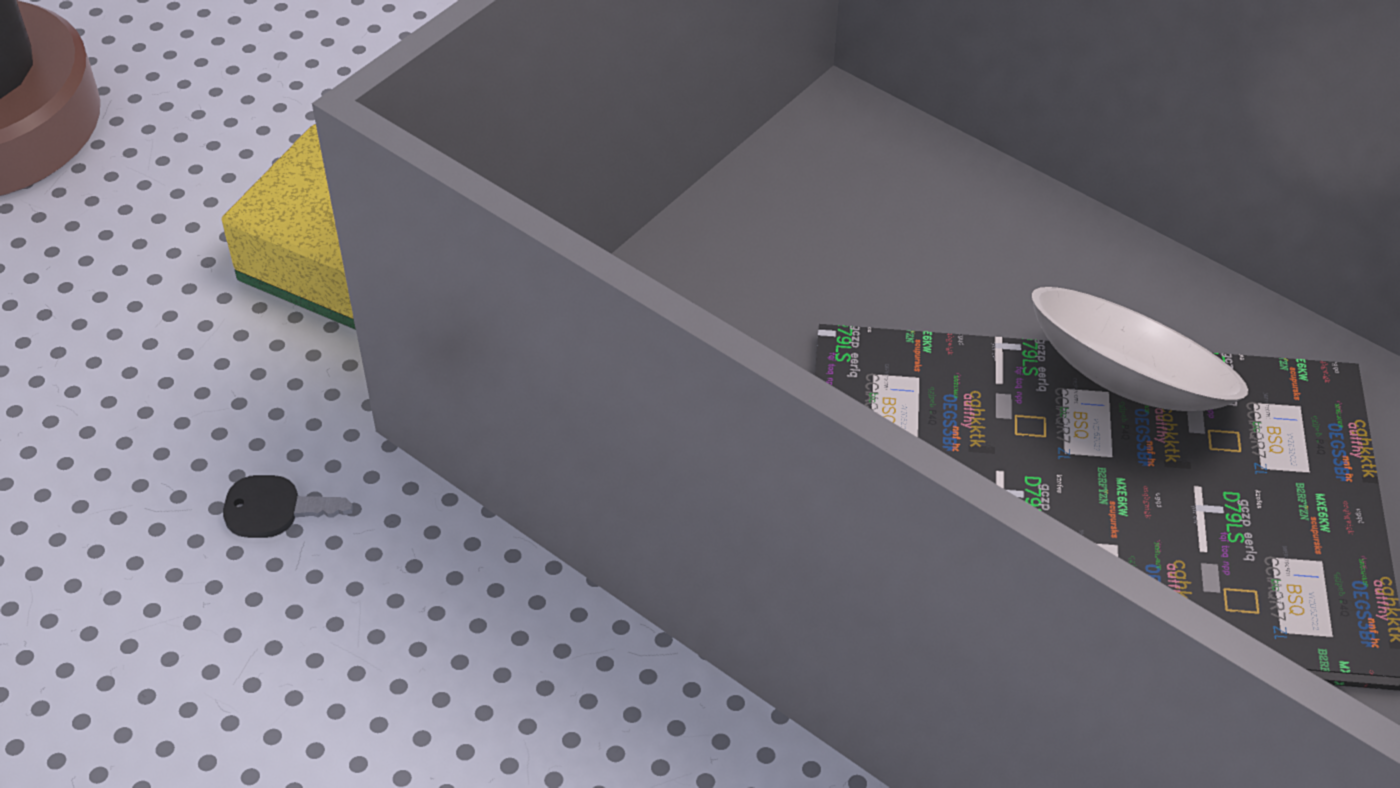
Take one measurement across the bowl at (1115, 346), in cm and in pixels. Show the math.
Real size ≈ 8.0 cm
Edges: (1033, 305), (1228, 403)
Size in the image = √((1228 - 1033)² + (403 - 305)²) = 218 px
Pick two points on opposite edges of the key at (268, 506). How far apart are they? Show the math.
Real size ≈ 4.8 cm
Edges: (224, 506), (352, 506)
Size in the image = 352 - 224 = 128 px
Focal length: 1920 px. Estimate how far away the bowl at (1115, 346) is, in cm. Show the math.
Depth = focal length × real size / size in the image = 1920 × 8.0 / 218 = 70.5 cm
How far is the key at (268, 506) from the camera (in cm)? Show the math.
Depth = focal length × real size / size in the image = 1920 × 4.8 / 128 = 72.0 cm
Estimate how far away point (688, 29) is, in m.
0.775
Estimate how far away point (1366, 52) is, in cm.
70.3
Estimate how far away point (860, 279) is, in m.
0.807
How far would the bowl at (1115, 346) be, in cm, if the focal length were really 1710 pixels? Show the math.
Depth = focal length × real size / size in the image = 1710 × 8.0 / 218 = 62.8 cm
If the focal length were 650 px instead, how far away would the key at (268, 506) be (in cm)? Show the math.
Depth = focal length × real size / size in the image = 650 × 4.8 / 128 = 24.4 cm
